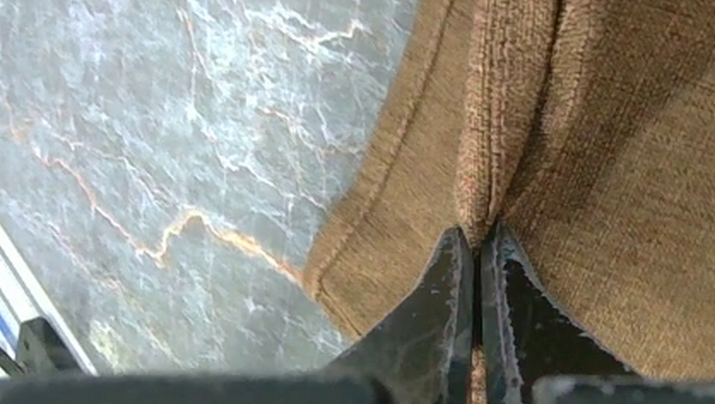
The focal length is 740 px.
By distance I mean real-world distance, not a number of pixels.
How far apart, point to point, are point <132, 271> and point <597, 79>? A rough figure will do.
28 cm

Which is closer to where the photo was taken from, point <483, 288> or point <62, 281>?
point <483, 288>

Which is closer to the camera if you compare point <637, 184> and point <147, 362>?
point <637, 184>

